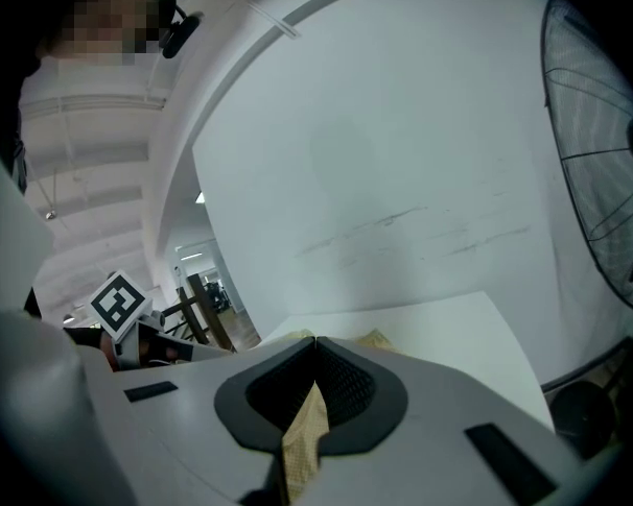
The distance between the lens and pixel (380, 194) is 43.7 centimeters.
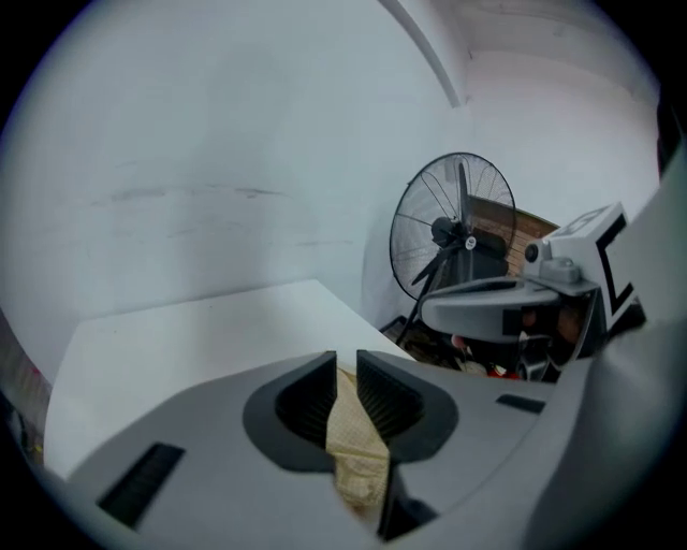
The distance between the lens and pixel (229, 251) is 37.8 centimeters.
